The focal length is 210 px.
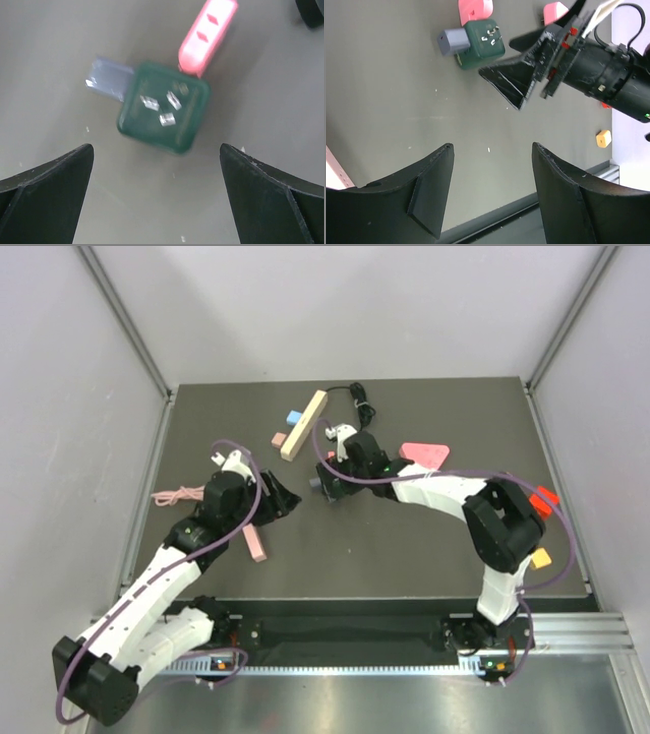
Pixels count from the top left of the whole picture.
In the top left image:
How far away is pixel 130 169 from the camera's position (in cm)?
21.8

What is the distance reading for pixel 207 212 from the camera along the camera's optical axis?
20.9 cm

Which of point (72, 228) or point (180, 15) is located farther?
point (180, 15)

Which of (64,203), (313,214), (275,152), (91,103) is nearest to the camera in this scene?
(313,214)

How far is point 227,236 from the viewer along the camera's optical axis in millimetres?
208

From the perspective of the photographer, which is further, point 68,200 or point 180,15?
point 180,15

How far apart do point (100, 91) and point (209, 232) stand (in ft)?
0.55

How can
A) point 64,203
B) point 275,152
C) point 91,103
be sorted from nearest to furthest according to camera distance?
point 64,203 < point 275,152 < point 91,103

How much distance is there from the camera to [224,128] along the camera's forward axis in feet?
0.66

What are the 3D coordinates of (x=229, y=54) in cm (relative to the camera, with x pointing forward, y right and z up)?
(19.6, 6.2, 6.2)

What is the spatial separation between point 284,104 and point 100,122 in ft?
0.58

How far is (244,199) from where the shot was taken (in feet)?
0.36

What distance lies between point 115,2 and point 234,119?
16.2cm

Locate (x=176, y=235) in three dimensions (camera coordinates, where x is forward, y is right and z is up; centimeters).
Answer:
(21.6, 1.5, -11.5)

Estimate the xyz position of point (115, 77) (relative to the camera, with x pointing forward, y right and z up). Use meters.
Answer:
(0.159, -0.035, 0.033)

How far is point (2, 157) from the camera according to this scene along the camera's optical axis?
241mm

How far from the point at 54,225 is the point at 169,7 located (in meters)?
0.20

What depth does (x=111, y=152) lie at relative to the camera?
22.0 centimetres

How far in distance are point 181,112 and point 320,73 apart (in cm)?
13.6

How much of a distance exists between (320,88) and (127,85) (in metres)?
0.17

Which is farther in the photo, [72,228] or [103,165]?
[103,165]

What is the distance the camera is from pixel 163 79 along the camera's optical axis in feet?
0.48

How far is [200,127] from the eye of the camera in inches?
8.05
